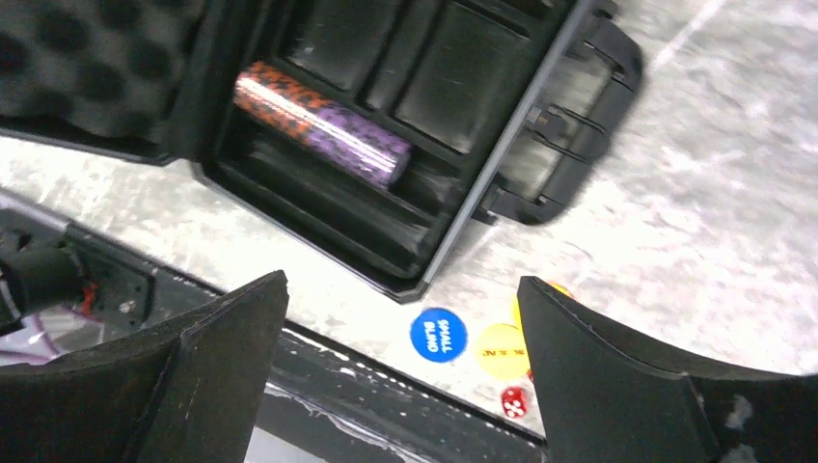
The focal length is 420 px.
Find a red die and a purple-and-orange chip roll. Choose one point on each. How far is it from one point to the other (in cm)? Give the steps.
Red die: pixel (513, 401), depth ≈ 34.2 cm
Purple-and-orange chip roll: pixel (322, 124), depth ≈ 29.9 cm
Offset in the image plane ≈ 26.1 cm
Depth offset = 34.2 - 29.9 = 4.3 cm
Total distance = sqrt(offset in the image plane^2 + depth offset^2) = sqrt(26.1^2 + 4.3^2) = 26.5 cm
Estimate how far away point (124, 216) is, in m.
0.42
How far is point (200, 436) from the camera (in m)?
0.09
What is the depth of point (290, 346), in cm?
39.9
